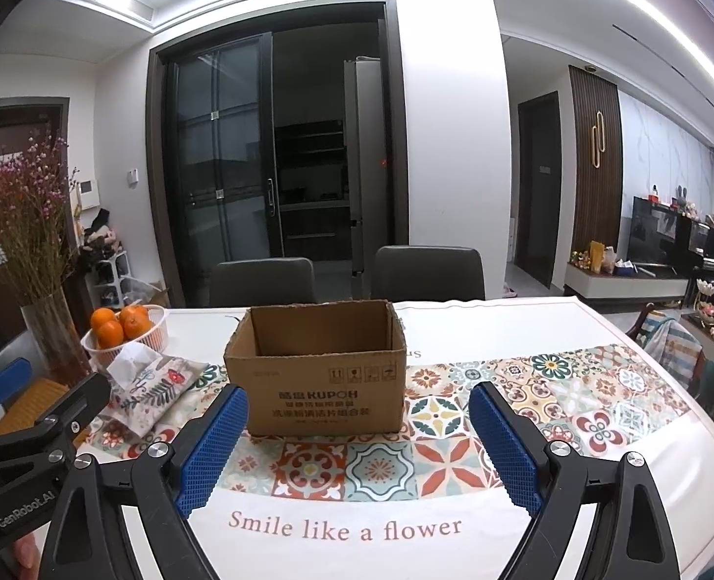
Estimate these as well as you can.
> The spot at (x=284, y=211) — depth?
~340.6 cm
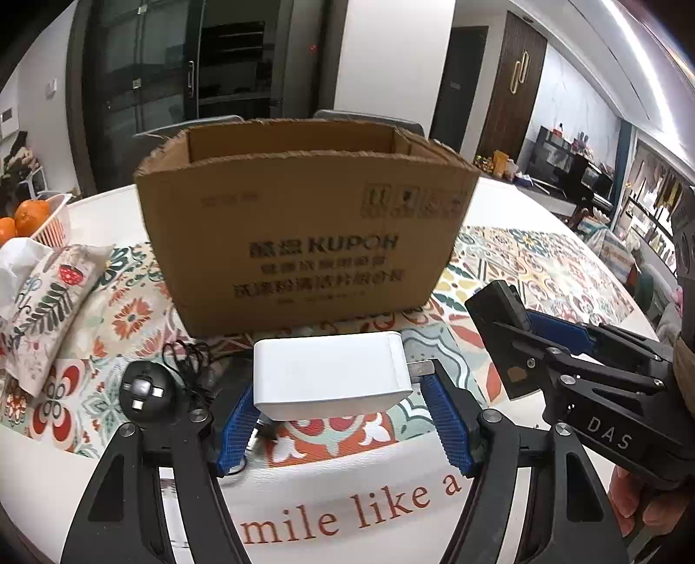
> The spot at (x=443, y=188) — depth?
~16.1 cm
